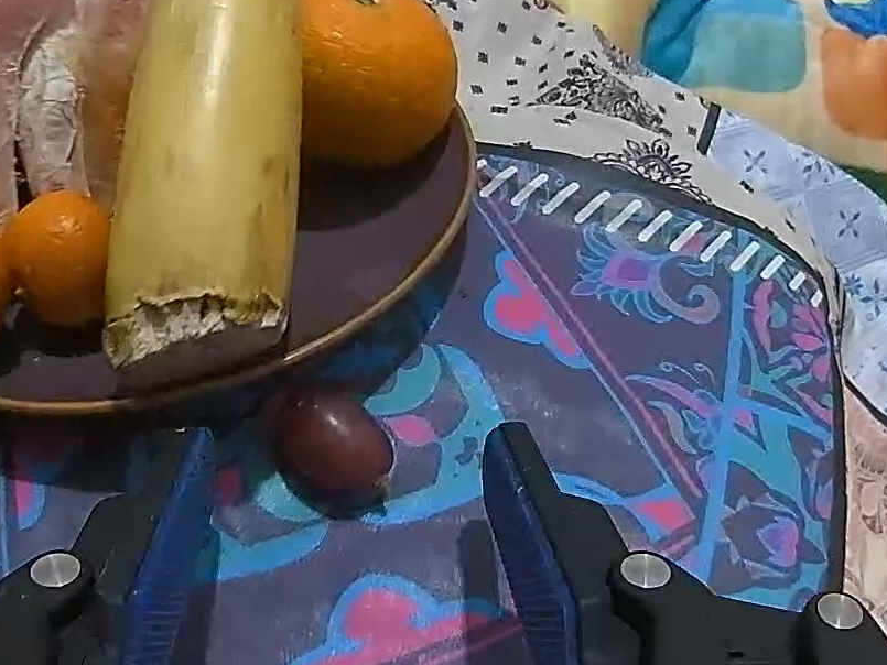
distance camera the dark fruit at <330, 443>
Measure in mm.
134 mm.
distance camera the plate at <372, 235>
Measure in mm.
179 mm.
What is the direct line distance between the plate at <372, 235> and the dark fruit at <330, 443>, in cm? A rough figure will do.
6 cm.
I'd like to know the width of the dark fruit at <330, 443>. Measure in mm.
24 mm.
